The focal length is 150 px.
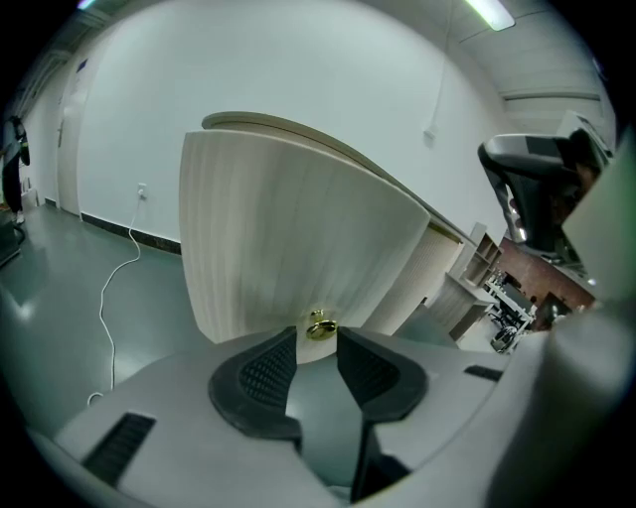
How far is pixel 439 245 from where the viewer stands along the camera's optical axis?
0.563 meters

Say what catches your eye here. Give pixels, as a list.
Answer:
- small brass knob [319,325]

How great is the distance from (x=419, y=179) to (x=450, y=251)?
0.588 metres

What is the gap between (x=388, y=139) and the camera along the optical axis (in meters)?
0.725

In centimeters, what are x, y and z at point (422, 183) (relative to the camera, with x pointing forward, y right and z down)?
(86.5, 74.0, -49.8)

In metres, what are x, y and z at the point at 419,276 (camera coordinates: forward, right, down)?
(0.615, 0.478, 0.107)

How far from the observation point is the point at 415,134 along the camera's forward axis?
0.711 meters

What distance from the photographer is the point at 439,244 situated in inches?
22.04

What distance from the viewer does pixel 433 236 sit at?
1.818ft

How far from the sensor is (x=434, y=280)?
64.1cm

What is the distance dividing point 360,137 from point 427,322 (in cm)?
154.8

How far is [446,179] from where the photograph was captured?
33.85 inches

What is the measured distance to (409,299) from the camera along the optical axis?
2.091 feet

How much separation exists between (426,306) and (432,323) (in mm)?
352

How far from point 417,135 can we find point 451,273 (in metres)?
1.330
